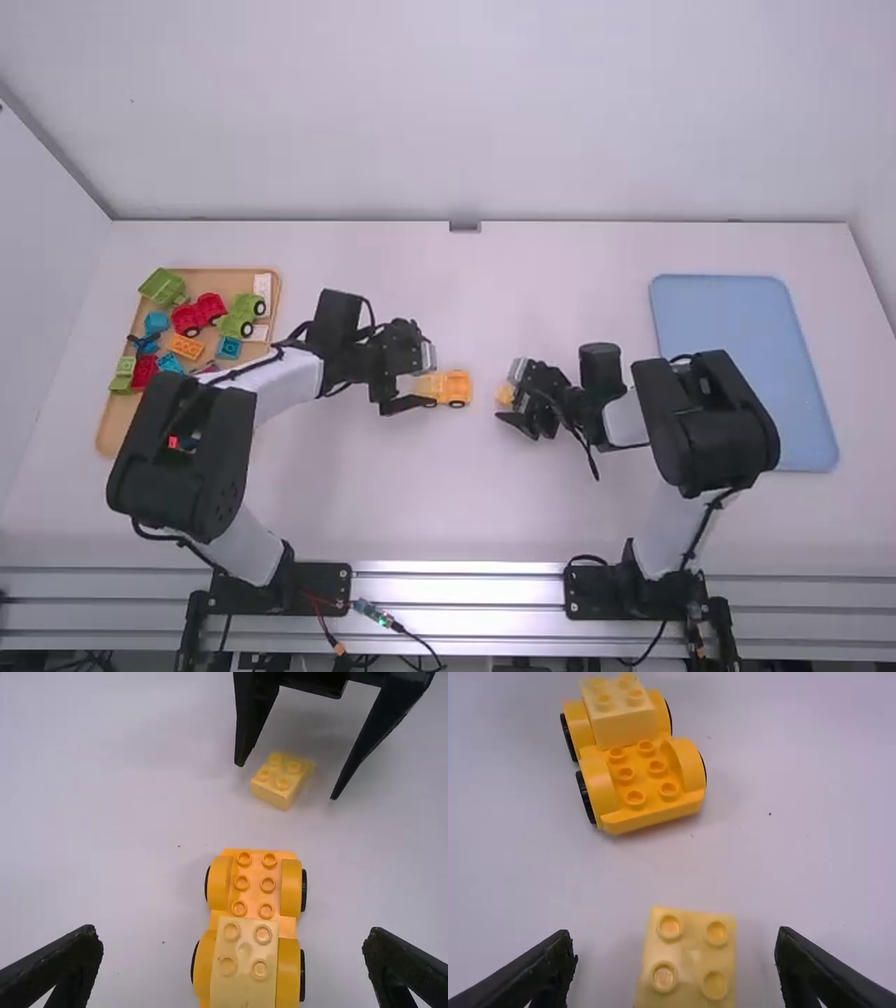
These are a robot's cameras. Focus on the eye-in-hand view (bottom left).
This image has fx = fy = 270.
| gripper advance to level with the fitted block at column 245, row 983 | 17 mm |
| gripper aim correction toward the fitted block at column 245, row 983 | right by 7 mm / down by 45 mm |
